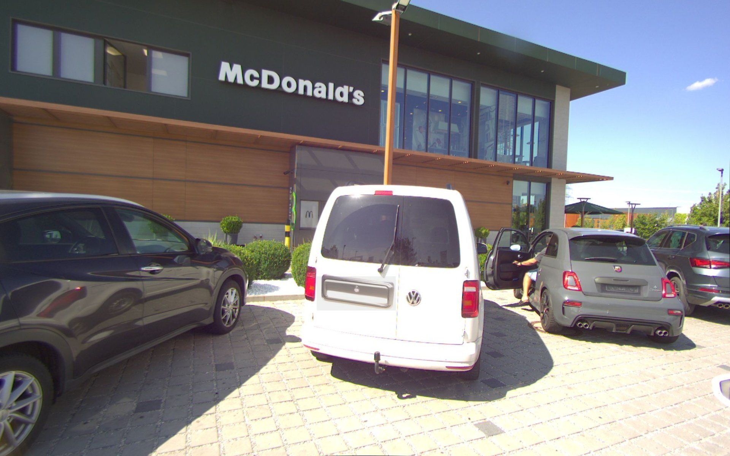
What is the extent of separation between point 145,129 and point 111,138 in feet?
3.33

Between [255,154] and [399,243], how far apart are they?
11.9 meters

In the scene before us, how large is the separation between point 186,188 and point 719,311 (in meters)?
14.4

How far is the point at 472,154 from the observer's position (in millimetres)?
17975

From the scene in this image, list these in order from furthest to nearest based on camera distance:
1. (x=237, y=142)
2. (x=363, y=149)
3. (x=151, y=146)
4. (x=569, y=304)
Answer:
(x=363, y=149) → (x=237, y=142) → (x=151, y=146) → (x=569, y=304)

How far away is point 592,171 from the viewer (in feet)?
63.3

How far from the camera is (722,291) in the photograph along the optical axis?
6134 mm

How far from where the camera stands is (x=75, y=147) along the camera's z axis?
11598mm

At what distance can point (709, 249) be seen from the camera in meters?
6.31

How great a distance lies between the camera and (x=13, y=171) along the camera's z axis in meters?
11.0

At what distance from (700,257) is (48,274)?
28.6 ft

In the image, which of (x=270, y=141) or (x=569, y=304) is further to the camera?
(x=270, y=141)

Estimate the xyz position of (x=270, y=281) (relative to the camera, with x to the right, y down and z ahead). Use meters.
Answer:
(-2.00, 1.00, 7.67)

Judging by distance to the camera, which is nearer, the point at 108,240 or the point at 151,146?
the point at 108,240

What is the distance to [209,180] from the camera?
13.2 m

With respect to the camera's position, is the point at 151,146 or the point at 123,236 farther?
the point at 151,146

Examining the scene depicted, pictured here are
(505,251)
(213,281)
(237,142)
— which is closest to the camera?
(213,281)

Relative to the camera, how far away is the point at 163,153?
1258cm

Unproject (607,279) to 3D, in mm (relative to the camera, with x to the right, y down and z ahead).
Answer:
(3141, 609, 4901)

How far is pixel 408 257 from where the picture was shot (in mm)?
3185

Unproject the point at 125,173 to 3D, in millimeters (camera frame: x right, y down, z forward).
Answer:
(-7856, -1775, 12118)

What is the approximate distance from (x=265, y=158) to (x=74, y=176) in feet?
19.2

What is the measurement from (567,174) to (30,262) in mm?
21734
